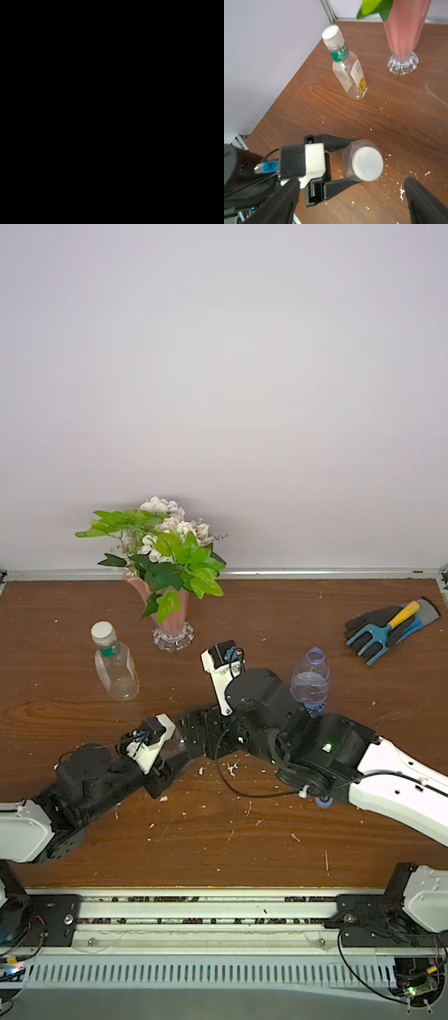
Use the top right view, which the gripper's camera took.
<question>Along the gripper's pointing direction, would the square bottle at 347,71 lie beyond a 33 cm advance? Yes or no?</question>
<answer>No.</answer>
